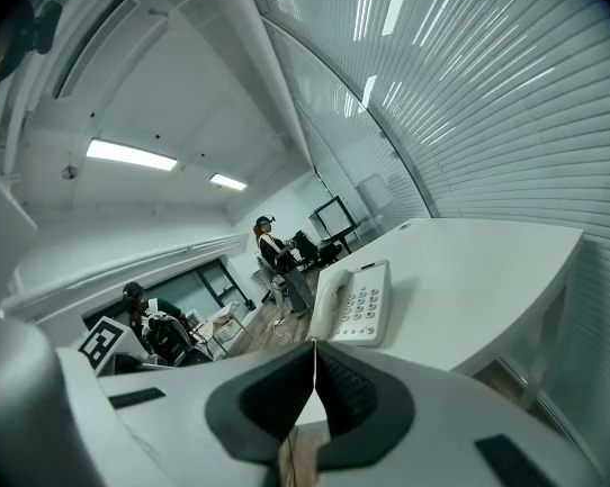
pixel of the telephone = 355,300
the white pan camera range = not in the image
